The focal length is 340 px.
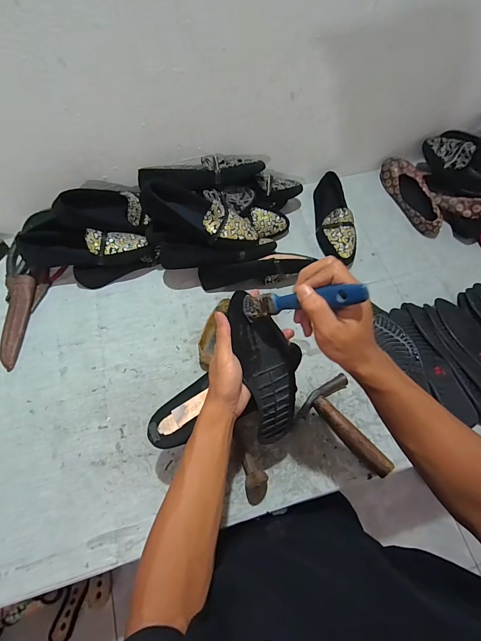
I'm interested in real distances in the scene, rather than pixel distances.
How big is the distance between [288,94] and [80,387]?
26.92 inches

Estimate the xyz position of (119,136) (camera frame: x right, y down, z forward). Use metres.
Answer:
(-0.224, -0.341, 0.628)

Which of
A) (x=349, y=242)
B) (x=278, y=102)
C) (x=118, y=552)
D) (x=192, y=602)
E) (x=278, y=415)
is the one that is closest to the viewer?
(x=192, y=602)

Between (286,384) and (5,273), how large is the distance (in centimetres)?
65.0

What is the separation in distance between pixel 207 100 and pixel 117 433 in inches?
24.69

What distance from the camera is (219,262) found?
69.6cm

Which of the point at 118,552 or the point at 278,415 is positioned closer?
the point at 278,415

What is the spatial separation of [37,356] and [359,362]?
0.594m

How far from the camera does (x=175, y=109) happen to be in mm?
625

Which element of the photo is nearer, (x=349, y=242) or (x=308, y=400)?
(x=308, y=400)

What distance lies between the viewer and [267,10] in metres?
0.524

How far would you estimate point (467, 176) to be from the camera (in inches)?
31.88

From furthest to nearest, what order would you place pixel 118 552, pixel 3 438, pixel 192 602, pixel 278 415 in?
1. pixel 3 438
2. pixel 118 552
3. pixel 278 415
4. pixel 192 602

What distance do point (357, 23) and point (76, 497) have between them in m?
0.912

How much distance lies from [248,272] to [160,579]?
52.9cm

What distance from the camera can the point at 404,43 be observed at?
63.3 centimetres

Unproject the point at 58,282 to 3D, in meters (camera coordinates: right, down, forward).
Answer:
(-0.387, -0.081, 0.721)

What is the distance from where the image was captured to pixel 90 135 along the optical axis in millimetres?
609

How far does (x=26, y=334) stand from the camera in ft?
2.196

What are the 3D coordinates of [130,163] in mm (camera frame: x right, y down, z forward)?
(-219, -314, 674)

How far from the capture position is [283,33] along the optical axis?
0.557 m

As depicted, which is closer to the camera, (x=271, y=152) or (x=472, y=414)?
(x=472, y=414)

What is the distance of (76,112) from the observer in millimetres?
569
